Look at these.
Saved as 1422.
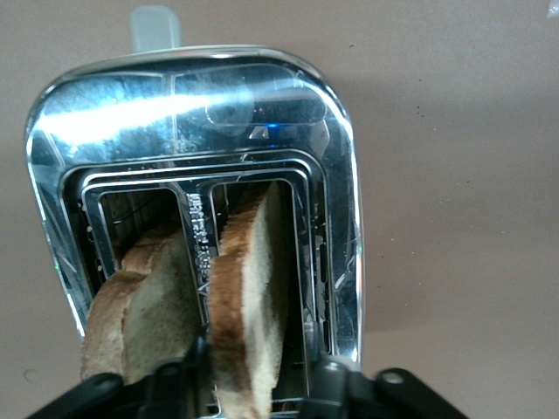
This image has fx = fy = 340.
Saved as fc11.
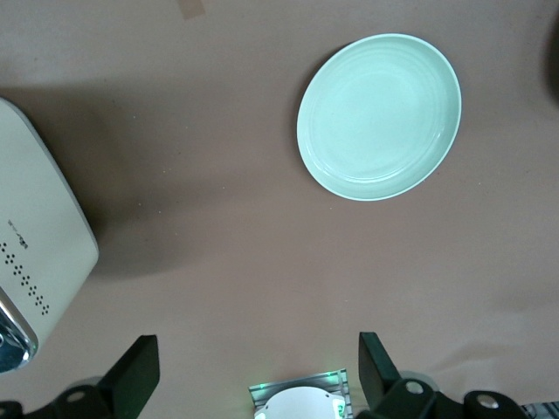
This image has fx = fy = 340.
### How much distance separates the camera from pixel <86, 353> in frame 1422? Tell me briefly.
It's roughly 13 cm from the lens.

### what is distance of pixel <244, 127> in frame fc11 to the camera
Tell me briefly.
Estimated at 41 cm.

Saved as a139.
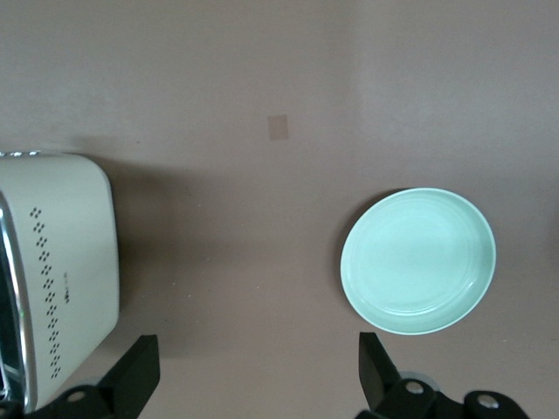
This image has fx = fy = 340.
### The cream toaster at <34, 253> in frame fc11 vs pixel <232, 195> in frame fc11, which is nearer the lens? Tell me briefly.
The cream toaster at <34, 253> in frame fc11.

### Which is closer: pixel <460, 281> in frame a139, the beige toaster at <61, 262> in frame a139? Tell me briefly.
The beige toaster at <61, 262> in frame a139 is closer.

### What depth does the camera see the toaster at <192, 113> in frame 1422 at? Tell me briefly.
14 cm or so.

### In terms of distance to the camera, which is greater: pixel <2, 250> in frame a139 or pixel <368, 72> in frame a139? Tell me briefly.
Pixel <368, 72> in frame a139 is further.

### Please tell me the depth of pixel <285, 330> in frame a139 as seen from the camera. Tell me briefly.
48 cm.

